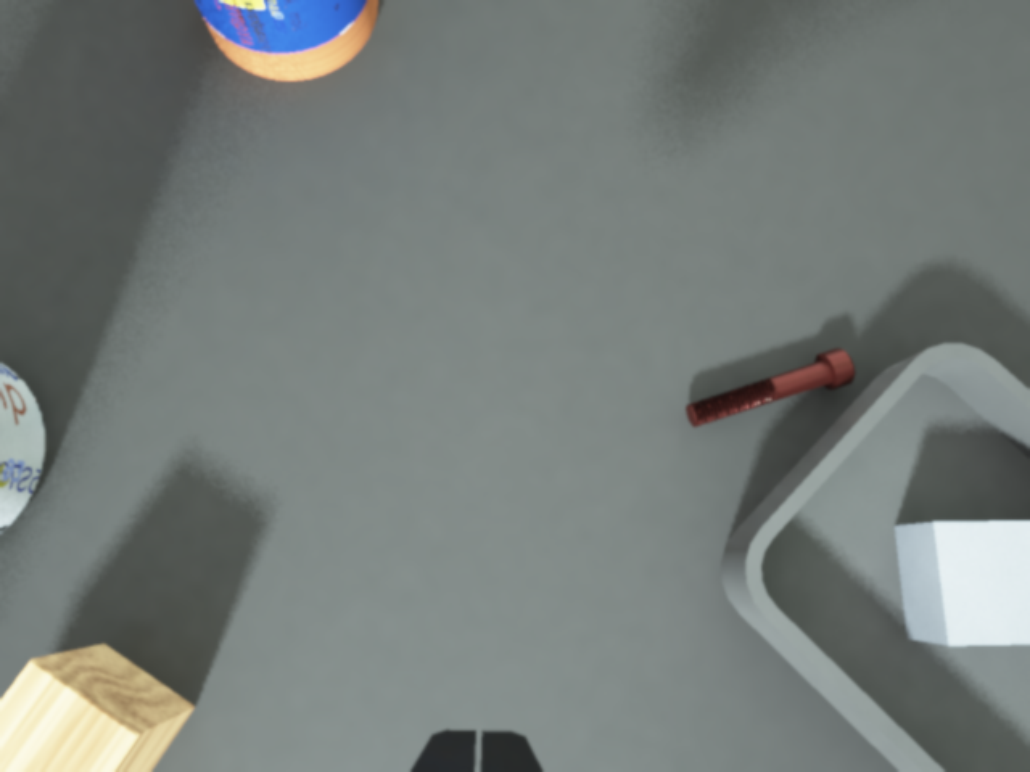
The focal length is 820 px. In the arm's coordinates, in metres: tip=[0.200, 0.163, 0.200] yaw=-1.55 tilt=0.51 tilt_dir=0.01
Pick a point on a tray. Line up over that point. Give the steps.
Tray: pixel (855, 565)
Where the gripper would land: (479, 657)
Error right in the picture ≈ 0.115 m
Error up in the picture ≈ 0.030 m
Picture right, in the arm's axes = (cos(yaw), sin(yaw)) = (cos(-1.55), sin(-1.55)) = (0.021, -1.000)
Picture up, in the arm's axes = (-sin(yaw), cos(yaw)) = (1.000, 0.021)
Move = error right × picture right + error up × picture up = 0.115 × (0.021, -1.000) + 0.030 × (1.000, 0.021) = (0.032, -0.114) m
Target = tip + move = (0.200, 0.163) + (0.032, -0.114) = (0.232, 0.049) m
Length of the move = √(0.032² + (-0.114)²) = 0.118 m
Lined up before the move (within 0.02 m)? 0.118 ≥ 0.02, so no
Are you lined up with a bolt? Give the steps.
Bolt: pixel (776, 388)
Where the gripper would land: (479, 657)
Error right in the picture ≈ 0.090 m
Error up in the picture ≈ 0.083 m
Picture right, in the arm's axes = (cos(yaw), sin(yaw)) = (cos(-1.55), sin(-1.55)) = (0.021, -1.000)
Picture up, in the arm's axes = (-sin(yaw), cos(yaw)) = (1.000, 0.021)
Move = error right × picture right + error up × picture up = 0.090 × (0.021, -1.000) + 0.083 × (1.000, 0.021) = (0.085, -0.088) m
Target = tip + move = (0.200, 0.163) + (0.085, -0.088) = (0.285, 0.075) m
Length of the move = √(0.085² + (-0.088)²) = 0.122 m
Lined up (within 0.02 m)? 0.122 ≥ 0.02, so no
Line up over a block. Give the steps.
Block: pixel (87, 714)
Where the gripper would land: (479, 657)
Error right in the picture ≈ -0.095 m
Error up in the picture ≈ -0.011 m
Picture right, in the arm's axes = (cos(yaw), sin(yaw)) = (cos(-1.55), sin(-1.55)) = (0.021, -1.000)
Picture up, in the arm's axes = (-sin(yaw), cos(yaw)) = (1.000, 0.021)
Move = error right × picture right + error up × picture up = -0.095 × (0.021, -1.000) + (-0.011) × (1.000, 0.021) = (-0.013, 0.095) m
Target = tip + move = (0.200, 0.163) + (-0.013, 0.095) = (0.187, 0.258) m
Length of the move = √((-0.013)² + 0.095²) = 0.096 m
Lined up before the move (within 0.02 m)? 0.096 ≥ 0.02, so no
